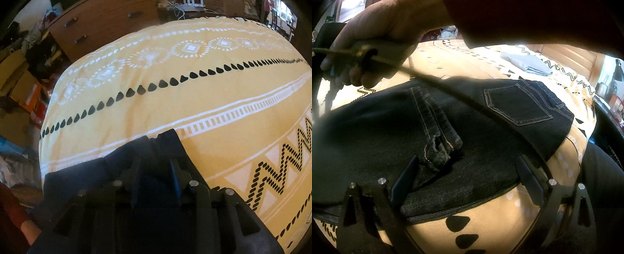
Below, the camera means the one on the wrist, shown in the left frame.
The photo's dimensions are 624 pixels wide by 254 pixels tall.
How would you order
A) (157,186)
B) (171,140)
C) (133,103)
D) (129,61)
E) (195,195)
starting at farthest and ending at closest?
(129,61) > (133,103) > (171,140) > (157,186) > (195,195)

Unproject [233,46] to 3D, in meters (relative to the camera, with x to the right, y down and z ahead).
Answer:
(0.193, -0.202, 0.202)

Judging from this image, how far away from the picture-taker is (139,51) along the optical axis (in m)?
0.244

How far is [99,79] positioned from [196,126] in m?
0.222

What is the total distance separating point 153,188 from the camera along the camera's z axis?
121 millimetres

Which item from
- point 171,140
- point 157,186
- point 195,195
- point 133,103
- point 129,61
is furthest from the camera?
point 129,61

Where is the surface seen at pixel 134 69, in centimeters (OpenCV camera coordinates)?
(-4.3, -11.4, 21.8)

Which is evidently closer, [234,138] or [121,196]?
[121,196]

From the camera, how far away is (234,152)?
0.132m

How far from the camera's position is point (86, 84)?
23.6cm

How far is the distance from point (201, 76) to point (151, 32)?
0.762 ft

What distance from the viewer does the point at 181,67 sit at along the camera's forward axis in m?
0.202

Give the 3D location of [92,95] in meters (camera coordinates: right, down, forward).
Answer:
(-0.129, -0.066, 0.217)

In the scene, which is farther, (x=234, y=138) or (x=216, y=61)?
(x=216, y=61)

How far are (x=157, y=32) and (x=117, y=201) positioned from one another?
1.268 feet

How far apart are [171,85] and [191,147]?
10.4 centimetres

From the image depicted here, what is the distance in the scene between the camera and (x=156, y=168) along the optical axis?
13.0 cm

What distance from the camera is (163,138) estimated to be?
0.153m

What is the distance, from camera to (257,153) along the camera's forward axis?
0.397 ft

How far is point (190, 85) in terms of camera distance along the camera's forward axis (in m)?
0.182

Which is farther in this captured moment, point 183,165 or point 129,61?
point 129,61

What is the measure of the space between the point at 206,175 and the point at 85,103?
9.82 inches

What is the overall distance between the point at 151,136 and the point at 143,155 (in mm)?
29
